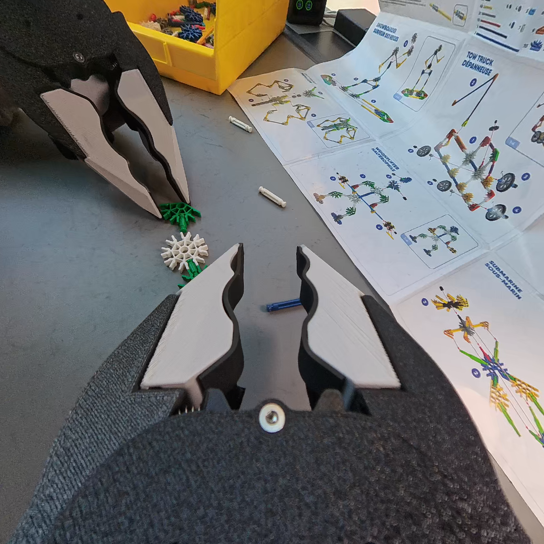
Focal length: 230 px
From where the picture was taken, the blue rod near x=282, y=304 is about 18.2 cm away.
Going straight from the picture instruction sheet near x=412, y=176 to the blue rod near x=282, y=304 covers 23.4 cm.
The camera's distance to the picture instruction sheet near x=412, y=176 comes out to 27.6 cm.
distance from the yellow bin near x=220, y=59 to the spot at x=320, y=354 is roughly 35.6 cm
